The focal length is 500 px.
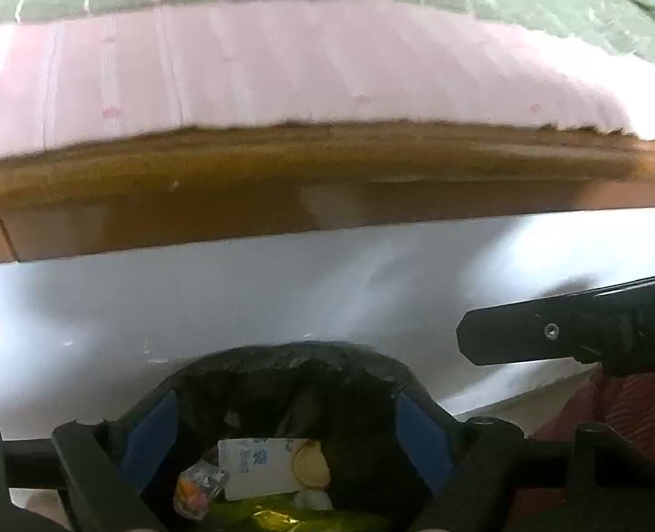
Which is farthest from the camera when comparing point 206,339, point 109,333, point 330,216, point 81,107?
point 206,339

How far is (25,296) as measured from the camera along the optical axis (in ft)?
0.74

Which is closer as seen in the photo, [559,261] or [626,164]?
[626,164]

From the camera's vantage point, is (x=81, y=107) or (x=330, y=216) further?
(x=330, y=216)

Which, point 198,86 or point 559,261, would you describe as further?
point 559,261

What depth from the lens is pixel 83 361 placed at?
29.9 centimetres

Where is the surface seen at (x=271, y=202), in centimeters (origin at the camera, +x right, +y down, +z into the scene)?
(-2.2, -2.5, 19.6)

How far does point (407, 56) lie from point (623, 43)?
0.26 m

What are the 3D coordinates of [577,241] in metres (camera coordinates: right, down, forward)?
(0.203, -0.021, 0.372)

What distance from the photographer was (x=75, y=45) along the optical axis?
16.1 cm

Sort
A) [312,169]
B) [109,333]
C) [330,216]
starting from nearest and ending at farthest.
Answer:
[312,169], [330,216], [109,333]

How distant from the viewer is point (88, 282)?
23.4 centimetres

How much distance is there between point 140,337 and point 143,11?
0.19 meters

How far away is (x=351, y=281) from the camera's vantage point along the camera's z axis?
12.44 inches

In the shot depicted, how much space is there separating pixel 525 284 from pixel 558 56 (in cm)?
20.9

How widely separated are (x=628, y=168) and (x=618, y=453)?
0.23 meters

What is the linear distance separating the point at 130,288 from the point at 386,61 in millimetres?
170

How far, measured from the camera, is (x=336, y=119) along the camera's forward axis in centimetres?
17.1

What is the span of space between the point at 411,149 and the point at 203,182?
7.9 cm

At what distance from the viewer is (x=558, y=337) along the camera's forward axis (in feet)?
0.65

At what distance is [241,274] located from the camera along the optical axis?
0.27 meters

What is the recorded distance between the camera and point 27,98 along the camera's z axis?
14.2 centimetres

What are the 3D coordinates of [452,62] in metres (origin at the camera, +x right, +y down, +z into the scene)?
(0.058, -0.093, 0.212)
